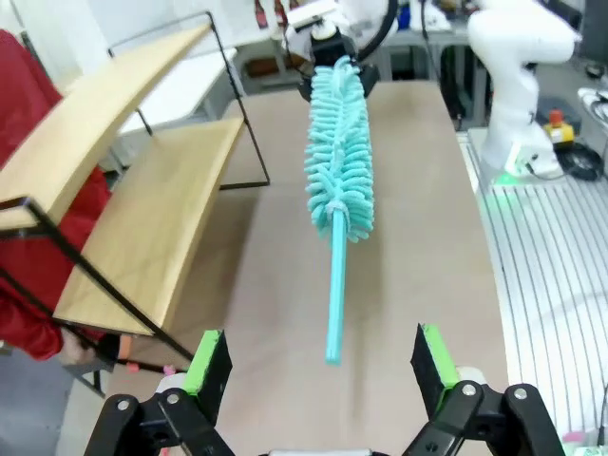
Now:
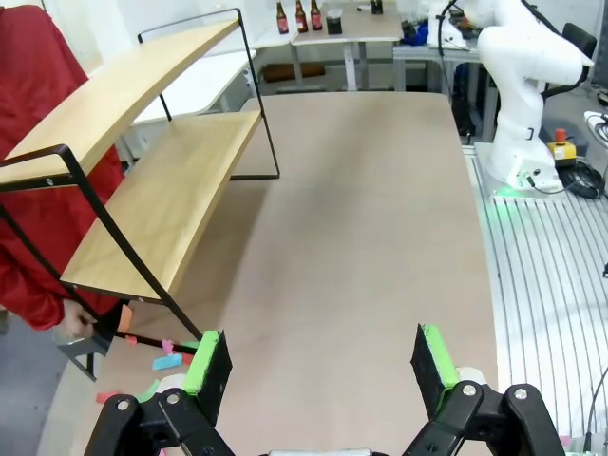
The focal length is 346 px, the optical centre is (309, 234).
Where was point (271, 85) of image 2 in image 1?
[255, 79]
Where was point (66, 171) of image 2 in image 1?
[36, 222]
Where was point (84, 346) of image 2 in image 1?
[88, 367]
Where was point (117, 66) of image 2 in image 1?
[87, 86]
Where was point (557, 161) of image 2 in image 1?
[555, 144]
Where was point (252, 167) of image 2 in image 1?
[240, 175]
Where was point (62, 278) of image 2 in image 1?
[54, 315]
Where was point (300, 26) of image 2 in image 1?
[279, 19]
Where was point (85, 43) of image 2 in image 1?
[63, 54]
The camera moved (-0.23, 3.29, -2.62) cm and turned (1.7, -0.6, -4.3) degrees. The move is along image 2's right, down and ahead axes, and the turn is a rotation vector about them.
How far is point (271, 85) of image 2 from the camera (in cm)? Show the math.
Match in image 1: (255, 79)
Lens distortion: too large to triangulate
Estimated depth ≈ 305.2 cm
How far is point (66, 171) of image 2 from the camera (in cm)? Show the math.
Match in image 1: (36, 222)
Lens distortion: too large to triangulate
Estimated depth ≈ 21.7 cm
